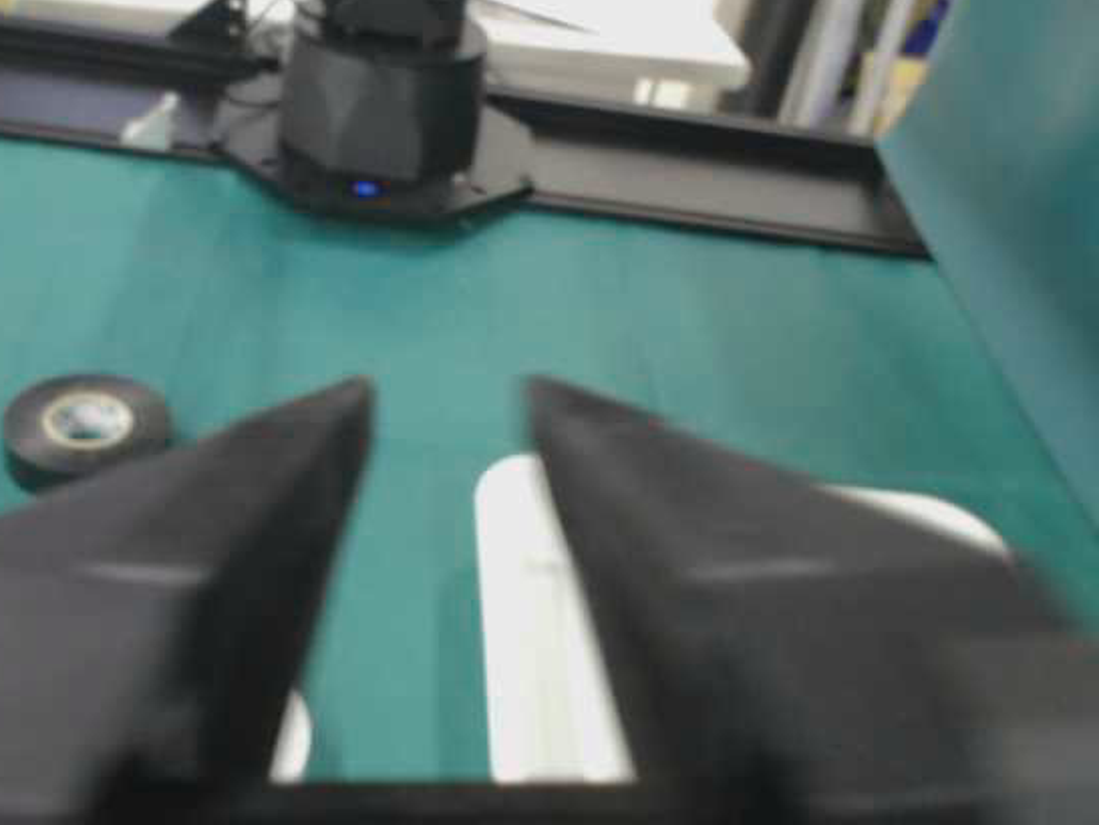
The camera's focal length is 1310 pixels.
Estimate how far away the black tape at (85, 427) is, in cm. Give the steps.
True size ≈ 7.3 cm
Edges: (2, 449), (162, 394)
Size in pixels = √((162 − 2)² + (449 − 394)²) = 169 px
Depth = focal length × true size / size in pixels = 1310 × 7.3 / 169 = 56.6 cm
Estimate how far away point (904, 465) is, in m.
0.65
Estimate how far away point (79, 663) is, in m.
0.08
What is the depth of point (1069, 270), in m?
0.69
